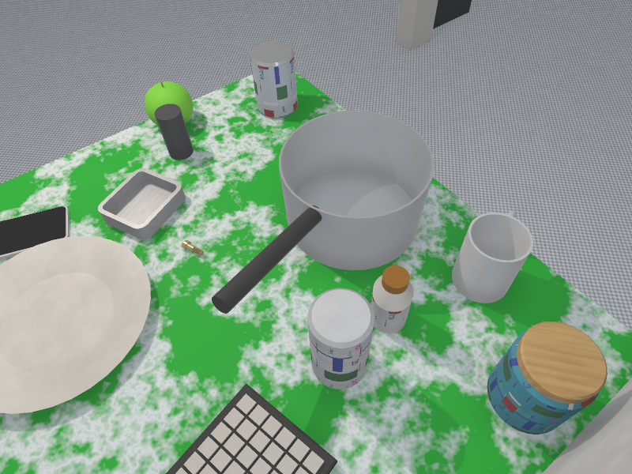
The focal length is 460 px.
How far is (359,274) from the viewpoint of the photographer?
0.62 m

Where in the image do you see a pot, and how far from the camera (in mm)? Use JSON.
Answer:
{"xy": [344, 183], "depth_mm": 720}

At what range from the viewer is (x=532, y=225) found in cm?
171.3

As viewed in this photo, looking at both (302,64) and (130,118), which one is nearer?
(130,118)

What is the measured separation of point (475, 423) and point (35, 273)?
0.59m

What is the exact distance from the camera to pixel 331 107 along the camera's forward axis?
842 millimetres

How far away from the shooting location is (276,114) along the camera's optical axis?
32.09 inches

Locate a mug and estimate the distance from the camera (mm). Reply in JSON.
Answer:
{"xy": [498, 243], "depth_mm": 597}

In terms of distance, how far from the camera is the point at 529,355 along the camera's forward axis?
43.0cm

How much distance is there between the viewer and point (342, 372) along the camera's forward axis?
48.3cm

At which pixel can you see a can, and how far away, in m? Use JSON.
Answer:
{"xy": [274, 79], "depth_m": 0.759}

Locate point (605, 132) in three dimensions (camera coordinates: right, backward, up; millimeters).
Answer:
(1271, -2014, 460)

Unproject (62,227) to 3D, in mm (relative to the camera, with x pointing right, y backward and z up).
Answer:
(-372, -675, 13)

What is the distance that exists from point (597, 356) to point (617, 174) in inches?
69.21

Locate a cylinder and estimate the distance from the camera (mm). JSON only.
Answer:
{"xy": [174, 131], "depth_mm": 721}

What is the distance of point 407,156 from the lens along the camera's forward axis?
66.1 centimetres

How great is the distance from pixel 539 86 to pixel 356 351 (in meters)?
2.23

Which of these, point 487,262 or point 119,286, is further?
point 119,286

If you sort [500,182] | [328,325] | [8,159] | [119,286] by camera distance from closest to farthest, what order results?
1. [328,325]
2. [119,286]
3. [500,182]
4. [8,159]

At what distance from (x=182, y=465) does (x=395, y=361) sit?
0.26 metres

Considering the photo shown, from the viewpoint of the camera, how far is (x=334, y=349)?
0.44 metres
